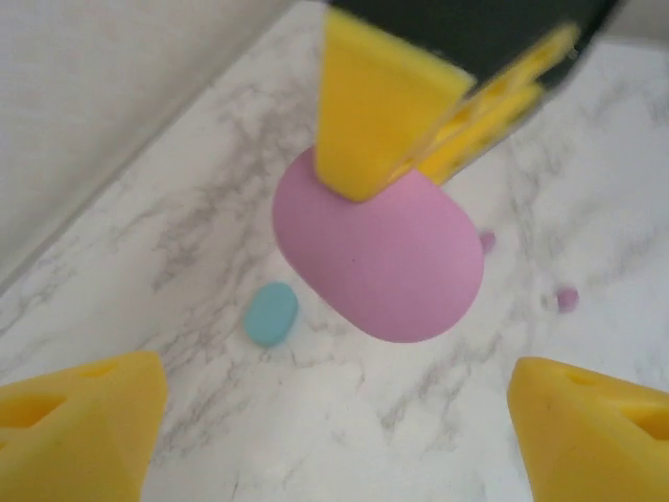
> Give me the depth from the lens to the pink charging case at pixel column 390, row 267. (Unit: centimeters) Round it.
The depth of the pink charging case at pixel column 390, row 267 is 10 centimetres.
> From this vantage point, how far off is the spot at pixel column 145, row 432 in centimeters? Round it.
Looking through the camera, the spot at pixel column 145, row 432 is about 8 centimetres away.
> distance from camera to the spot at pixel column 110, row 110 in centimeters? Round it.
The distance from the camera to the spot at pixel column 110, row 110 is 53 centimetres.
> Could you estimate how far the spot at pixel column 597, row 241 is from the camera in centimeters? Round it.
From the viewpoint of this photo, the spot at pixel column 597, row 241 is 38 centimetres away.
